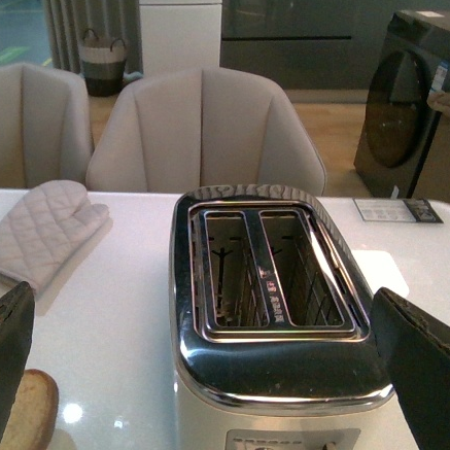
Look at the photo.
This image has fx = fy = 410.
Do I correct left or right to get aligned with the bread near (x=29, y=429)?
Left

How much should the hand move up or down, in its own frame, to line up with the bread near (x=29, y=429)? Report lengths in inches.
10.9 inches down

